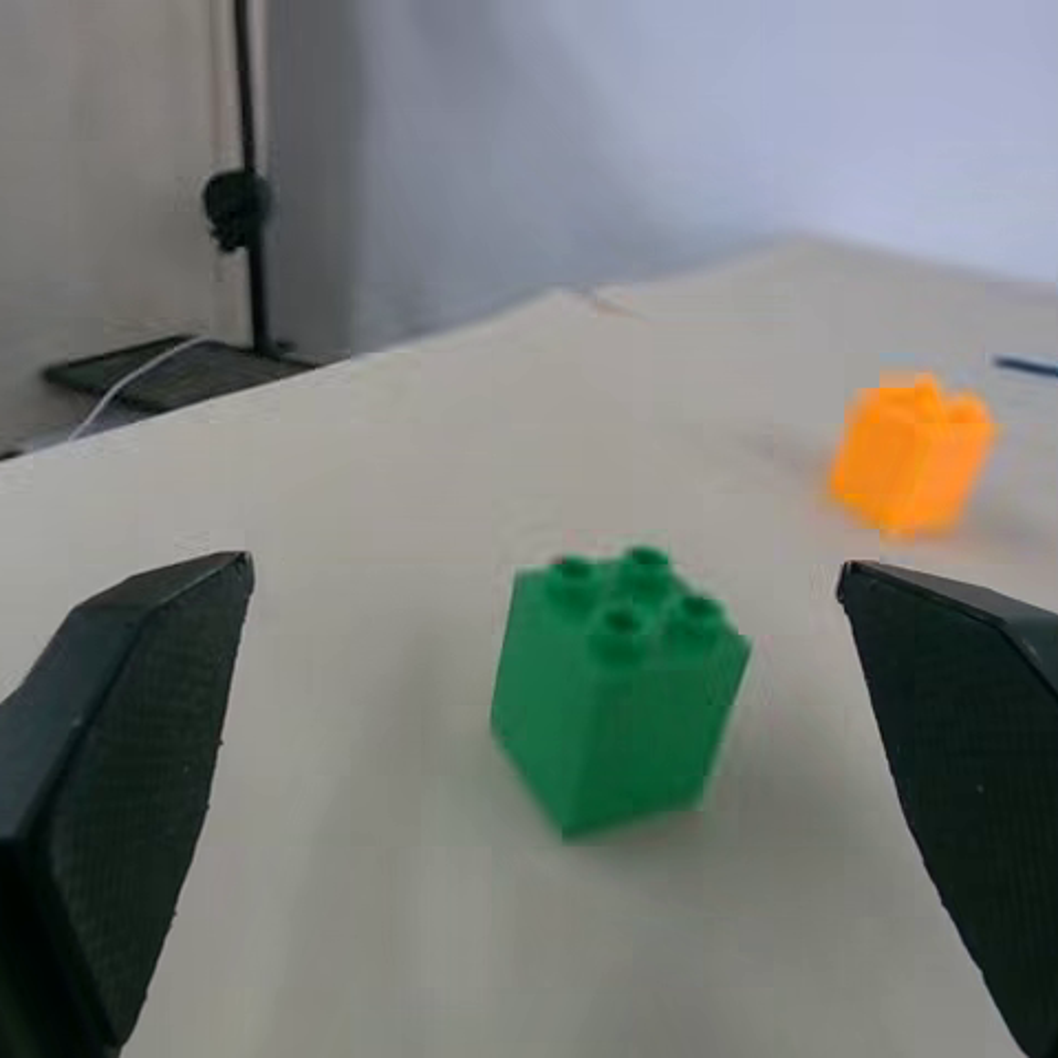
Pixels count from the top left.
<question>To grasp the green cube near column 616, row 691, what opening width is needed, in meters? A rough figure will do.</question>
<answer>Approximately 0.04m.</answer>
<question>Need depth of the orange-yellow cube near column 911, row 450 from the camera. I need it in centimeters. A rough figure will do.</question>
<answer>Approximately 25cm.</answer>
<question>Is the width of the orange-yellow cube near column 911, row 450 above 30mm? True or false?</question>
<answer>True.</answer>
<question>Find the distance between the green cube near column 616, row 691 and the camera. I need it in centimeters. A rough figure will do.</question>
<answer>Approximately 13cm.</answer>
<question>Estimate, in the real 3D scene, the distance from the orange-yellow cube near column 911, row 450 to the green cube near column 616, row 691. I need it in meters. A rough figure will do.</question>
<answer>Approximately 0.17m.</answer>
